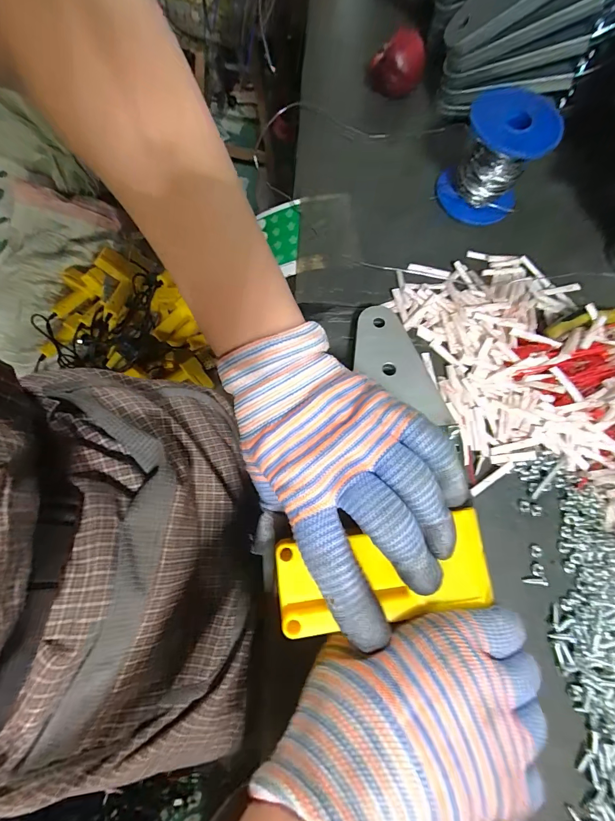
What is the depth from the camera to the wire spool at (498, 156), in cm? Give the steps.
Opposite edges: (530, 91), (468, 225)
Actual span parallel to the image plane ≈ 11.2 cm
Span in pixels = √((530 - 468)² + (225 - 91)²) = 148 px
Focal length ≈ 360 px
Depth = focal length · actual span / span in pixels = 360 · 11.2 / 148 = 27.2 cm
